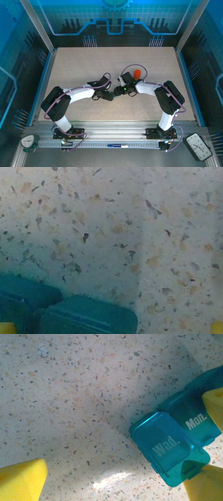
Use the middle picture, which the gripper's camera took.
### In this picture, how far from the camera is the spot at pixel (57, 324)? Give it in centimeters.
9.5 cm.

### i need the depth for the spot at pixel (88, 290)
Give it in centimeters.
11.3 cm.

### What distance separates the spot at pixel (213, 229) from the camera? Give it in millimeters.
96 mm.

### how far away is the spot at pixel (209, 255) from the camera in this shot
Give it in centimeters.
9.7 cm.

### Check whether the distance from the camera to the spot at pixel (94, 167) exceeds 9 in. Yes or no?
No.

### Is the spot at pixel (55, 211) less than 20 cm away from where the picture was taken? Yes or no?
Yes.

